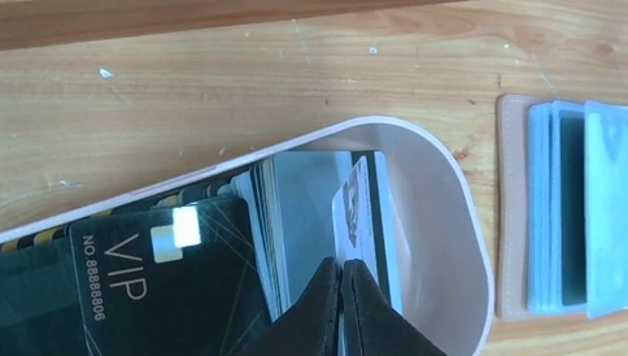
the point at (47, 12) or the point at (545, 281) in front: the point at (47, 12)
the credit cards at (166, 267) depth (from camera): 0.174 metres
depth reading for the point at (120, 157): 0.200 metres
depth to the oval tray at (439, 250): 0.215 metres
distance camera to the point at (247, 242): 0.184 metres
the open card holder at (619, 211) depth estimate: 0.253 metres
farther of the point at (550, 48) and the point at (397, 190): the point at (550, 48)
